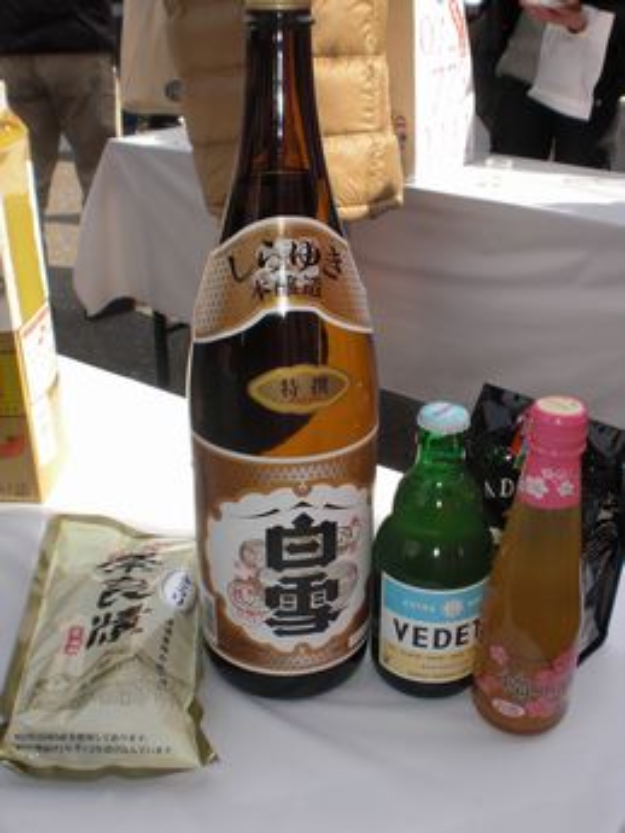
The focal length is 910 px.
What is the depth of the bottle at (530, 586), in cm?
50.5
